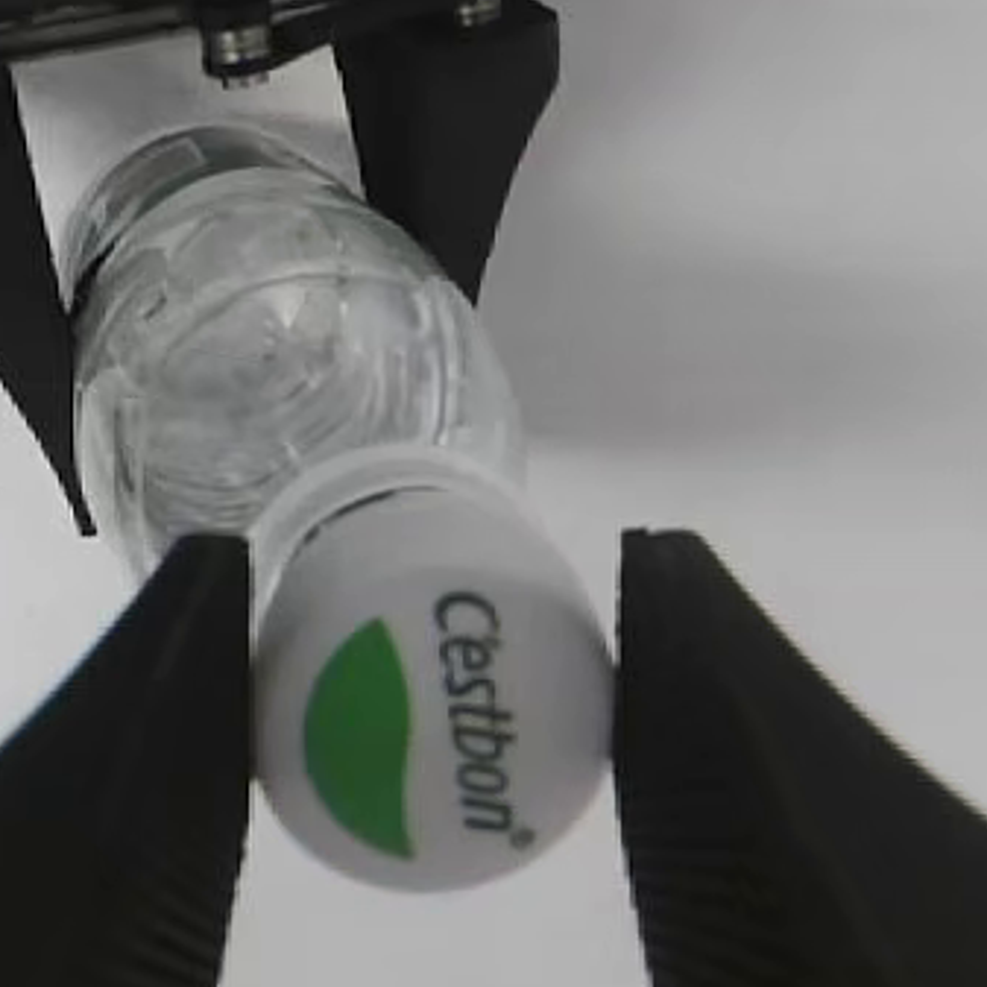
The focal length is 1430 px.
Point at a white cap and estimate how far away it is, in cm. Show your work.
Location: (431, 678)
Edges: (433, 490), (433, 888)
Apparent size = 888 - 490 = 398 px
Actual size ≈ 3.3 cm
Depth = focal length · actual size / apparent size = 1430 · 3.3 / 398 = 11.9 cm
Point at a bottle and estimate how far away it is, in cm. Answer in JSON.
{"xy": [294, 390], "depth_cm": 17.1}
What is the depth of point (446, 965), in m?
0.31
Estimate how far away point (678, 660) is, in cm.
9.6
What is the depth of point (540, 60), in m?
0.20
